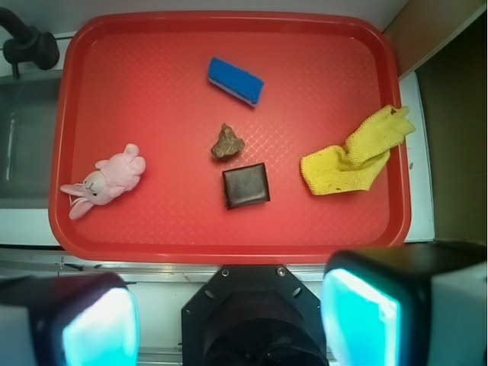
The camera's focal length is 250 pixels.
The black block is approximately 2.0 in in width.
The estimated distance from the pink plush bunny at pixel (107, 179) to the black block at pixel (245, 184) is 6.2 in.
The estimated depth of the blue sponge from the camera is 12.1 in.
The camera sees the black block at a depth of 11.3 in.
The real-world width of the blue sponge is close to 1.3 in.
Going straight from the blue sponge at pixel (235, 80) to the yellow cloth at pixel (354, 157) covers 6.8 in.
